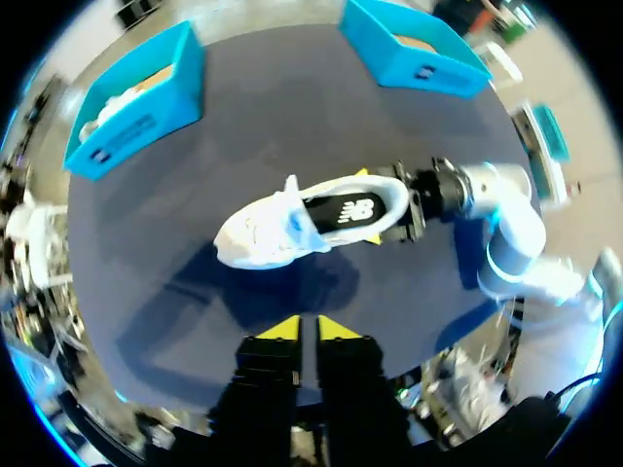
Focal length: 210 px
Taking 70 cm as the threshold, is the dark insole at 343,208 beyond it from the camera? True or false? false
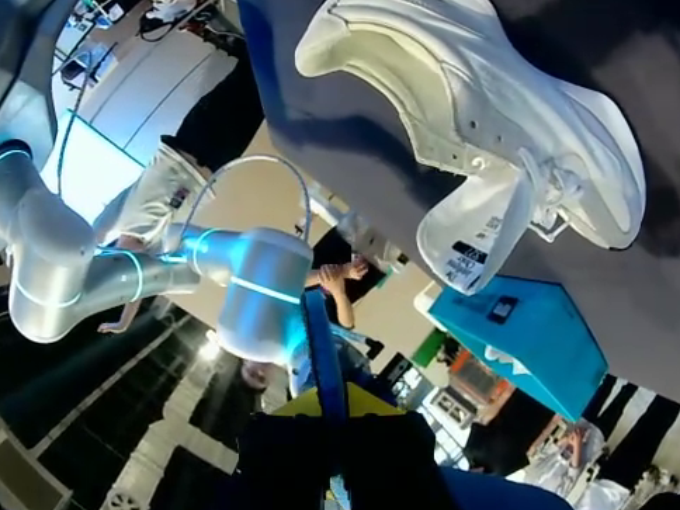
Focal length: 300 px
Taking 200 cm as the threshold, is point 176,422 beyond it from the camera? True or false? true
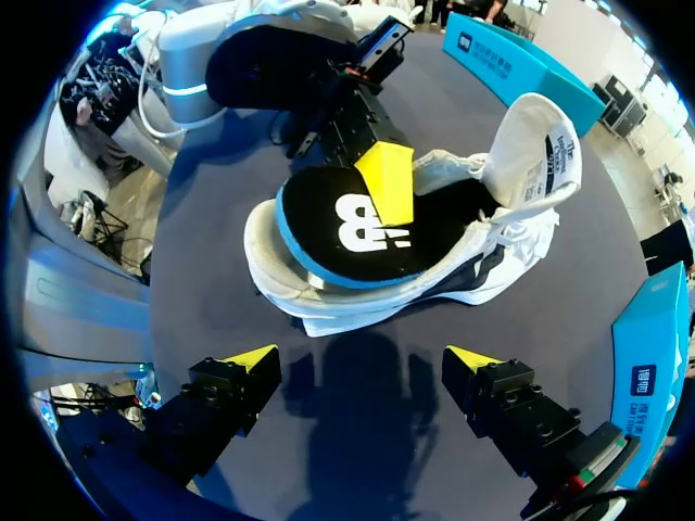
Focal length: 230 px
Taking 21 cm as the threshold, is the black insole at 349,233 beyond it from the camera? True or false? false
